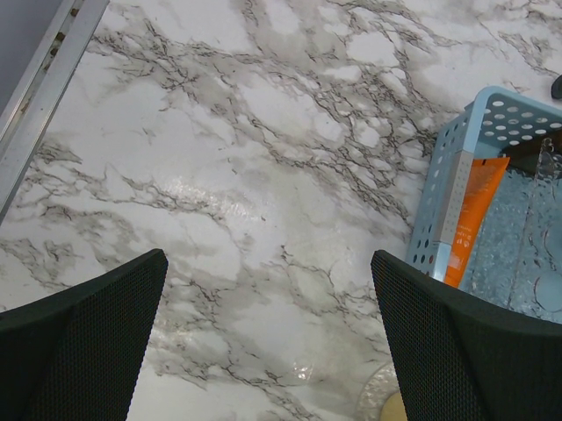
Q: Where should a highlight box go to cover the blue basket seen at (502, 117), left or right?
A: right
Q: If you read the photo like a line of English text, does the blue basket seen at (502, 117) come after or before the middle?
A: after
